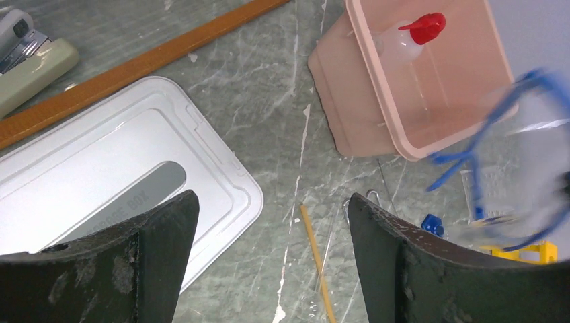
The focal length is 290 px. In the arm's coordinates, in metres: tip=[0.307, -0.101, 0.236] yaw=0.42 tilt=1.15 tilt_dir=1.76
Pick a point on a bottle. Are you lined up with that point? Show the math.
Bottle: at (398, 43)
Going straight down, the gripper lands at: (191, 211)
Gap right in the picture ≈ 0.247 m
Gap up in the picture ≈ 0.238 m
Picture right, in the arm's axes = (cos(yaw), sin(yaw)) = (cos(0.42), sin(0.42)) = (0.913, 0.408)
Picture up, in the arm's axes = (-sin(yaw), cos(yaw)) = (-0.408, 0.913)
Move = gap right * picture right + gap up * picture up = 0.247 * (0.913, 0.408) + 0.238 * (-0.408, 0.913) = (0.128, 0.318) m
Goal = tip + move = (0.307, -0.101) + (0.128, 0.318) = (0.435, 0.217) m
Distance to move = sqrt(0.128^2 + 0.318^2) = 0.343 m
Lined up (within 0.02 m)? 0.343 >= 0.02, so no
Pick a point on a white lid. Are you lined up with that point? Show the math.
White lid: at (97, 171)
Going straight down, the gripper lands at: (191, 211)
Gap right in the picture ≈ -0.100 m
Gap up in the picture ≈ 0.037 m
Picture right, in the arm's axes = (cos(yaw), sin(yaw)) = (cos(0.42), sin(0.42)) = (0.913, 0.408)
Picture up, in the arm's axes = (-sin(yaw), cos(yaw)) = (-0.408, 0.913)
Move = gap right * picture right + gap up * picture up = -0.100 * (0.913, 0.408) + 0.037 * (-0.408, 0.913) = (-0.106, -0.007) m
Goal = tip + move = (0.307, -0.101) + (-0.106, -0.007) = (0.201, -0.108) m
Distance to move = sqrt((-0.106)^2 + (-0.007)^2) = 0.106 m
Lined up (within 0.02 m)? 0.106 >= 0.02, so no
